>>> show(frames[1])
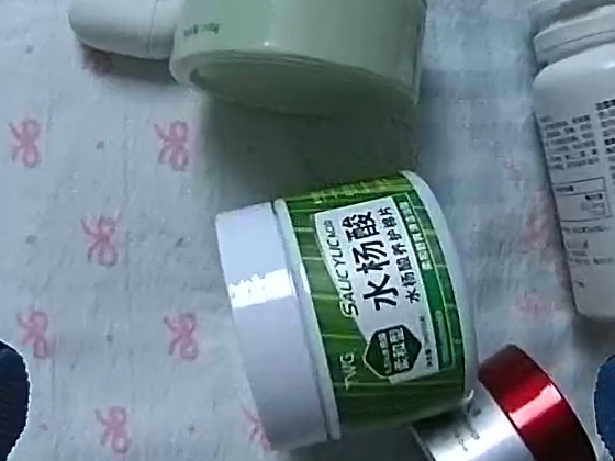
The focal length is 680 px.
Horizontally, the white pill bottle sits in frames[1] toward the right.
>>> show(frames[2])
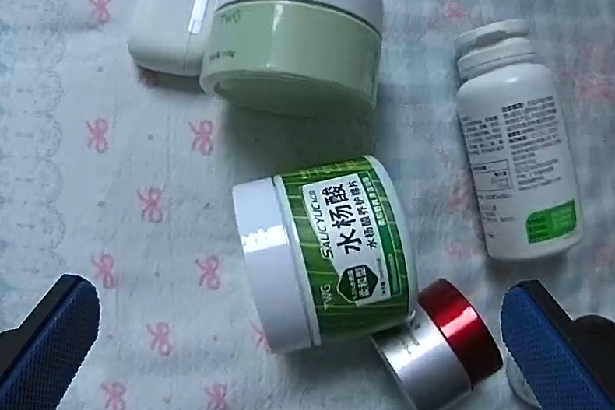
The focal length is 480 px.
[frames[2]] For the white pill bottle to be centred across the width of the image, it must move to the left.
